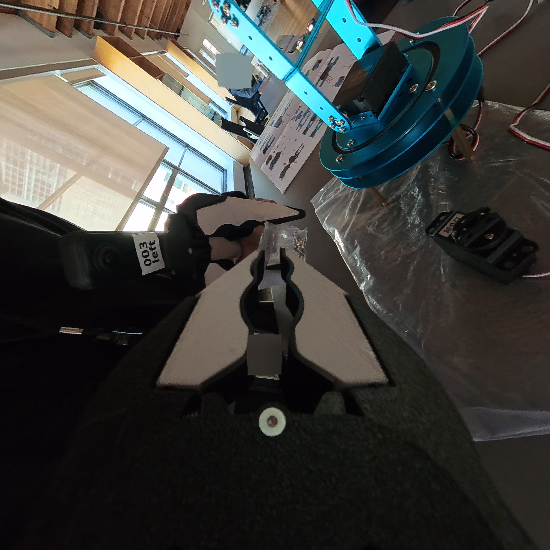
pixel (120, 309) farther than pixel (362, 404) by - 192 millimetres
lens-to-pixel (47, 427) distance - 177 millimetres
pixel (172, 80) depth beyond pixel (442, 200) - 4262 millimetres
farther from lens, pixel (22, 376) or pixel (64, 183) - pixel (64, 183)
